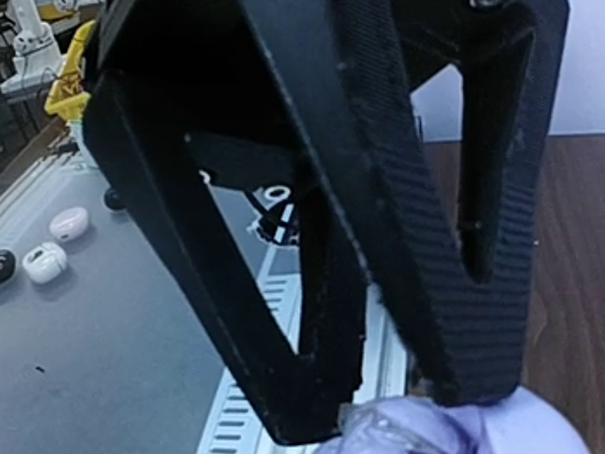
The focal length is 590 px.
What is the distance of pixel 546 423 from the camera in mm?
68

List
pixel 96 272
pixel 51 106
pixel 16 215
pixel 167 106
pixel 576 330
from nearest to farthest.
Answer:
pixel 167 106 < pixel 576 330 < pixel 96 272 < pixel 16 215 < pixel 51 106

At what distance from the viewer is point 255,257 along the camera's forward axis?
520 millimetres

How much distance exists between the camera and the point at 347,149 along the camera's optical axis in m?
0.066

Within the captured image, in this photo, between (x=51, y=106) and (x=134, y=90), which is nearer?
(x=134, y=90)

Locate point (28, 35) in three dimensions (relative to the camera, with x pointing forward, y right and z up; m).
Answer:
(1.182, -0.618, 0.431)

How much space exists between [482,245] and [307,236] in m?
0.055

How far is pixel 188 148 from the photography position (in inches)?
4.54

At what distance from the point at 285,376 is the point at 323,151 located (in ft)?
0.143

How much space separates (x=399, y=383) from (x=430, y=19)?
310 millimetres

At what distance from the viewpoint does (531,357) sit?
1.183 ft

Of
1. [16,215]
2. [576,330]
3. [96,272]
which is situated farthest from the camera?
[16,215]

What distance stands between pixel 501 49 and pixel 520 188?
29 mm

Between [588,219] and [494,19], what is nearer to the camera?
[494,19]

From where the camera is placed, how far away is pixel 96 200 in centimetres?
68.7

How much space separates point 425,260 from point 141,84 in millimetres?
72

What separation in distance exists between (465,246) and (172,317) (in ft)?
1.370

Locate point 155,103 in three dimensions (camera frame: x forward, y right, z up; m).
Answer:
(0.111, -0.029, 0.024)

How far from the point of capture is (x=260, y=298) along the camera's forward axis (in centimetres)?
10.3

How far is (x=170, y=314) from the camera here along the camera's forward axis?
0.475m

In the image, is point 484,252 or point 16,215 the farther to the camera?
point 16,215

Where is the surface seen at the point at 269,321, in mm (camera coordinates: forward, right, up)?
(101, -6, -16)

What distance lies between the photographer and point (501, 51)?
96mm
